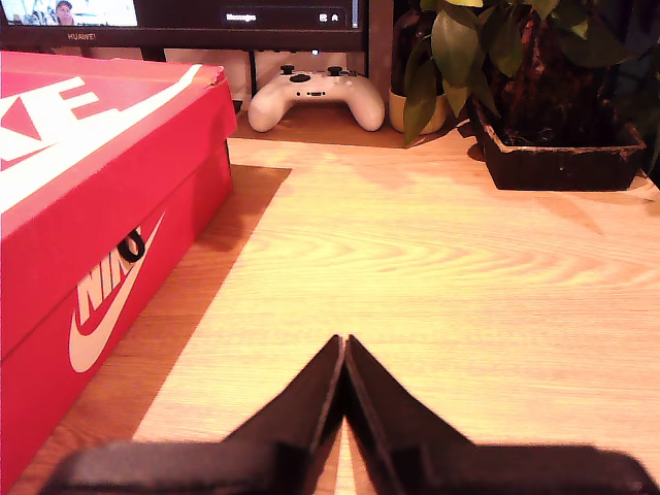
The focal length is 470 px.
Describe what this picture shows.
A robot gripper points over a wooden table with a red Nike shoebox on the left, a white game controller and a monitor at the back, and potted greenery at the top right.

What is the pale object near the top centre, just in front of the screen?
A white game controller

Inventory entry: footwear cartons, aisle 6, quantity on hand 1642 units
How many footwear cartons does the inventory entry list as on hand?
The entry lists 1642 units on hand.

Report the depth value at the shoebox @ (102, 206). I need it in cm. Number only.
25.1

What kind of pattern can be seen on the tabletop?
The tabletop has a light wood grain with wavy lines.

